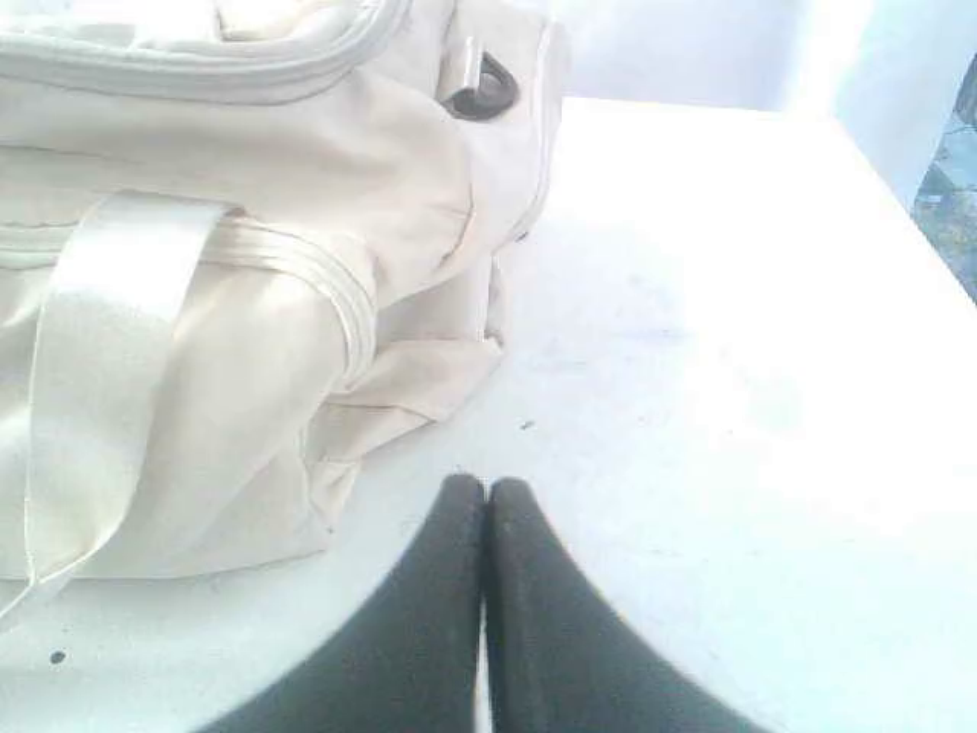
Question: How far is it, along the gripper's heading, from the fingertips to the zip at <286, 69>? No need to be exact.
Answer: About 0.16 meters

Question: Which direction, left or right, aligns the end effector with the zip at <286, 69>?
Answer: Left

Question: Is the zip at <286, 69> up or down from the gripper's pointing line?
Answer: Up

